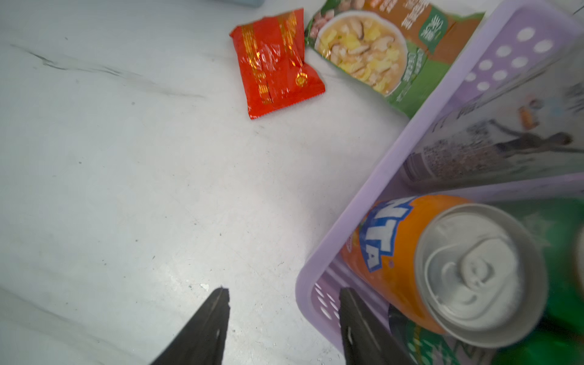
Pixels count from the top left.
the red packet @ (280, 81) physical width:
67 mm
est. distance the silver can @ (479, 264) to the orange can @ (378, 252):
39 mm
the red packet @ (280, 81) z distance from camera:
208 mm
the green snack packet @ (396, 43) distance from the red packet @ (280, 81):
121 mm
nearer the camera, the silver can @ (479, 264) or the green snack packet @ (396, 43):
the silver can
